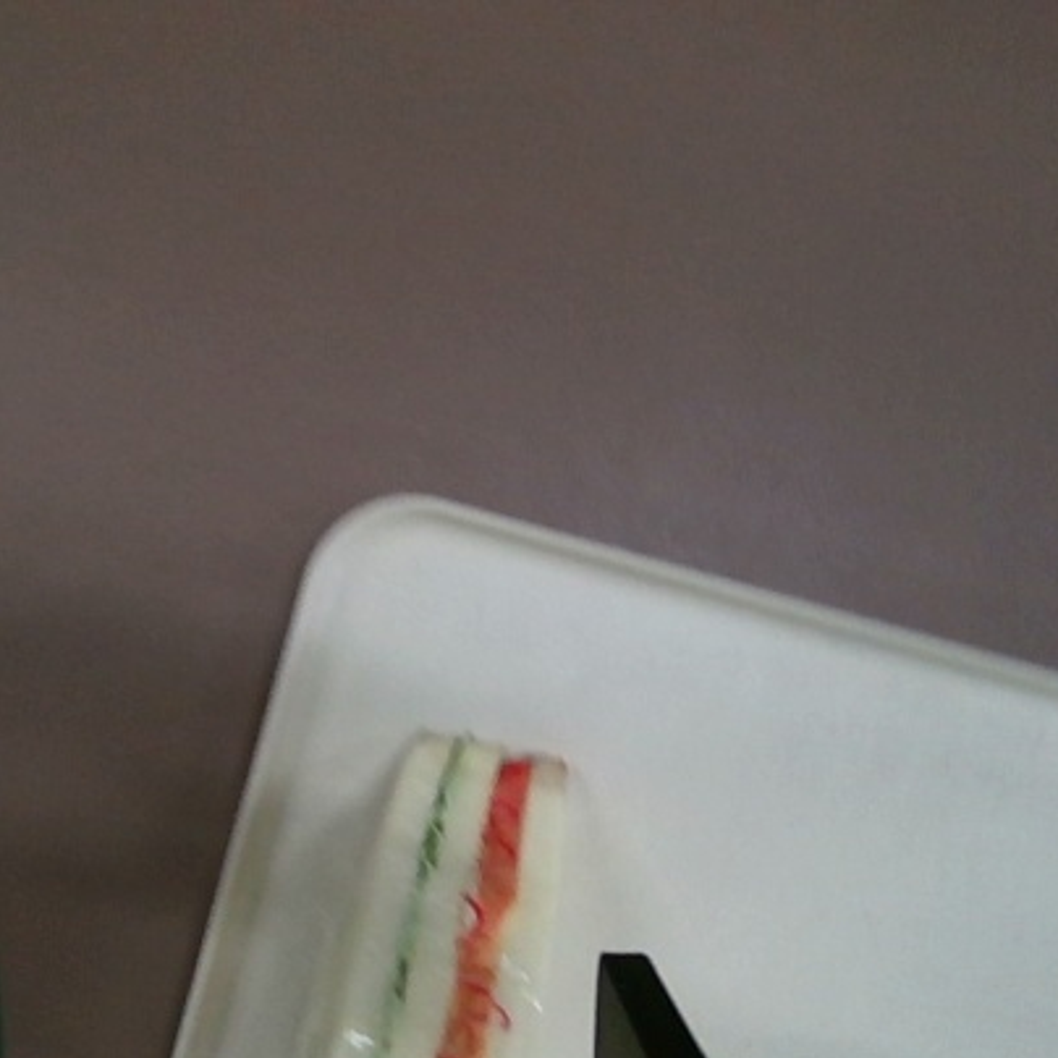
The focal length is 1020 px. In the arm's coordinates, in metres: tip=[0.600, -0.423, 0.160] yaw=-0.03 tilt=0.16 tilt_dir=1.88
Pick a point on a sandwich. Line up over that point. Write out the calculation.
Sandwich: pixel (441, 1022)
Spot straight below the gripper: (367, 798)
Offset right in the picture: about 0.022 m
Offset up in the picture: about -0.039 m
Picture right, in the arm's axes = (cos(yaw), sin(yaw)) = (cos(-0.03), sin(-0.03)) = (1.000, -0.030)
Picture up, in the arm's axes = (-sin(yaw), cos(yaw)) = (0.030, 1.000)
Move = offset right * picture right + offset up * picture up = 0.022 * (1.000, -0.030) + (-0.039) * (0.030, 1.000) = (0.021, -0.040) m
Goal = tip + move = (0.600, -0.423) + (0.021, -0.040) = (0.621, -0.463) m
Length of the move = sqrt(0.021^2 + (-0.040)^2) = 0.045 m
Lined up before the move (within 0.02 m)? 0.045 >= 0.02, so no
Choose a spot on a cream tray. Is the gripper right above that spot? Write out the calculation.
Cream tray: pixel (899, 865)
Spot straight below the gripper: (367, 798)
Offset right in the picture: about 0.166 m
Offset up in the picture: about -0.022 m
Picture right, in the arm's axes = (cos(yaw), sin(yaw)) = (cos(-0.03), sin(-0.03)) = (1.000, -0.030)
Picture up, in the arm's axes = (-sin(yaw), cos(yaw)) = (0.030, 1.000)
Move = offset right * picture right + offset up * picture up = 0.166 * (1.000, -0.030) + (-0.022) * (0.030, 1.000) = (0.165, -0.027) m
Goal = tip + move = (0.600, -0.423) + (0.165, -0.027) = (0.765, -0.450) m
Length of the move = sqrt(0.165^2 + (-0.027)^2) = 0.167 m
Lined up (within 0.02 m)? 0.167 >= 0.02, so no
